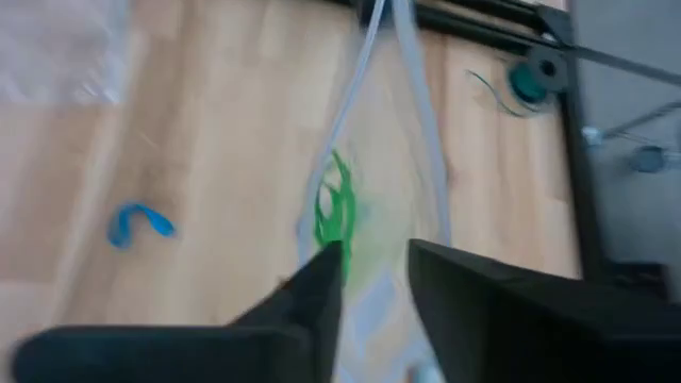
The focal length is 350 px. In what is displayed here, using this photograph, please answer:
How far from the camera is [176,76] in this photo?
345 millimetres

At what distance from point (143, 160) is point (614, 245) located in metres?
1.649

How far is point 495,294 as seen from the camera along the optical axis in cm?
6.2

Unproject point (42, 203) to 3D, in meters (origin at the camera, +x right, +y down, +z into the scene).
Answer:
(-0.253, 0.009, 0.287)

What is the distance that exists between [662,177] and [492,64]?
161.1 centimetres

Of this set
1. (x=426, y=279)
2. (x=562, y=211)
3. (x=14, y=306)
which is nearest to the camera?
(x=426, y=279)

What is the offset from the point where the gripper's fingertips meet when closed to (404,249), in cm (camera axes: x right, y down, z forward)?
(5.5, 4.0, 25.4)

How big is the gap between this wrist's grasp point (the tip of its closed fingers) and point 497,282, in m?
0.050

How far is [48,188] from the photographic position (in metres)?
0.291

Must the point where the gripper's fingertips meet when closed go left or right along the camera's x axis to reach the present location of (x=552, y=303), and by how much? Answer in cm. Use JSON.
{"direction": "right", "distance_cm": 2.0}

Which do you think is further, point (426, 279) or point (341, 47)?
point (341, 47)

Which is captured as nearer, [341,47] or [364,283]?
[364,283]

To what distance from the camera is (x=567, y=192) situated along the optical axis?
443mm

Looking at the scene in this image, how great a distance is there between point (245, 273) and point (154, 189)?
11.3cm

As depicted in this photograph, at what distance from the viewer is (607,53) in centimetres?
165.9

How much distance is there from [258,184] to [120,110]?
0.145 meters

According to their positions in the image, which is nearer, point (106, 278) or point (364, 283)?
point (106, 278)

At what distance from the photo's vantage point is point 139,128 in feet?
1.059

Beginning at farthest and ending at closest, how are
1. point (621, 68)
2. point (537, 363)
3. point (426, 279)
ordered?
point (621, 68)
point (426, 279)
point (537, 363)

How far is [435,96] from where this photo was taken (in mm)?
425

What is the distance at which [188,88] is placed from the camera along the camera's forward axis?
0.345 m

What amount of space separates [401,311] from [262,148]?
216 mm

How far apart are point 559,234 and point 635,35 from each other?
2015 mm

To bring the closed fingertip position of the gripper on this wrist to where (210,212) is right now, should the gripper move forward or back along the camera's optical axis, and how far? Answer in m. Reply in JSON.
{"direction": "forward", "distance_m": 0.212}

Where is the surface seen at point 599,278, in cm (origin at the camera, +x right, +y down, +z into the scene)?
(30.3, 10.0, 40.1)

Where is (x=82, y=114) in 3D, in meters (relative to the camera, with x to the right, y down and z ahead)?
(-0.238, -0.073, 0.312)

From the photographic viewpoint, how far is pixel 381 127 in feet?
1.291
